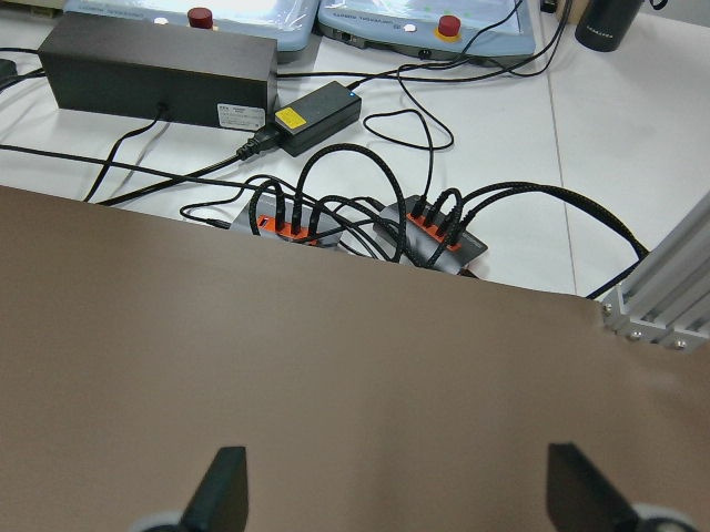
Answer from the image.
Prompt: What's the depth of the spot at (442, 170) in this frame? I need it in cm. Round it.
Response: Approximately 57 centimetres.

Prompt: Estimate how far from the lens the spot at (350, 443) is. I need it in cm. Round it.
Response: 31 centimetres, roughly.

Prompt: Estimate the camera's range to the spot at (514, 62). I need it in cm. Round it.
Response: Maybe 69 centimetres.

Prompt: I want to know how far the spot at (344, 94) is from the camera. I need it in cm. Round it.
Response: Close to 57 centimetres.

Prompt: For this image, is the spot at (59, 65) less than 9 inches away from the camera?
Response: No.

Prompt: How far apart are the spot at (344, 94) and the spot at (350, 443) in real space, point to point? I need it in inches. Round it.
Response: Estimated: 16 inches.

